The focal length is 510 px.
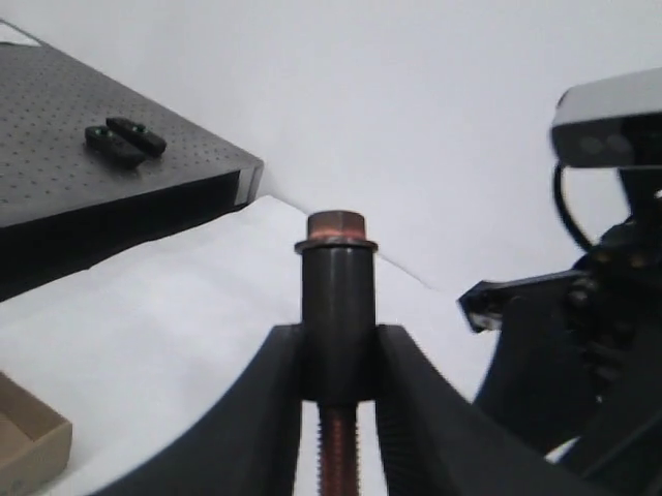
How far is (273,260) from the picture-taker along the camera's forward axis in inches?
28.27

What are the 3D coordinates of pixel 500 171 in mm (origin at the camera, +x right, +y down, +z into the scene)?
(232, -76, 705)

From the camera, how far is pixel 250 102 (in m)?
0.87

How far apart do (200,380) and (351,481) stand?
0.42m

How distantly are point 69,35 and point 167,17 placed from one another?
270 millimetres

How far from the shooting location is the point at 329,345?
0.366 ft

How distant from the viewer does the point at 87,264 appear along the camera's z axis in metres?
0.60

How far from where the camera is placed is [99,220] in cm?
61.8

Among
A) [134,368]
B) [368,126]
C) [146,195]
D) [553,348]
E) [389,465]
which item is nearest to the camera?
[389,465]

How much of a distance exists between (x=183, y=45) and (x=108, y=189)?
1.257ft

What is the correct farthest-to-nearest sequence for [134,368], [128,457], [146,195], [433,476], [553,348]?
[146,195] → [134,368] → [128,457] → [553,348] → [433,476]

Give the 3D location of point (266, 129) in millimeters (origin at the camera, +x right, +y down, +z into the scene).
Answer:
(-112, -164, 870)

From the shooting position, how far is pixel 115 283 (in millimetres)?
570

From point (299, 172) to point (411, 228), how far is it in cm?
21.4

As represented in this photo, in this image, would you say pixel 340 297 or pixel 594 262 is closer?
pixel 340 297

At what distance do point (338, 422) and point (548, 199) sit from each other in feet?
2.13

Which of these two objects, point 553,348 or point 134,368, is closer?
point 553,348

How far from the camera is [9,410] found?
38.7 cm

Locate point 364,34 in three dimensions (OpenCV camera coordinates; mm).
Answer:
(47, -277, 742)

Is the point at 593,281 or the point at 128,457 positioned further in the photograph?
the point at 128,457

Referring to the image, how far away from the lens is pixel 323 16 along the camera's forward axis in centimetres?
76.4

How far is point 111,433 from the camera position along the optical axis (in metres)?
0.41

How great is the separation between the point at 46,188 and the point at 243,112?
0.38 metres
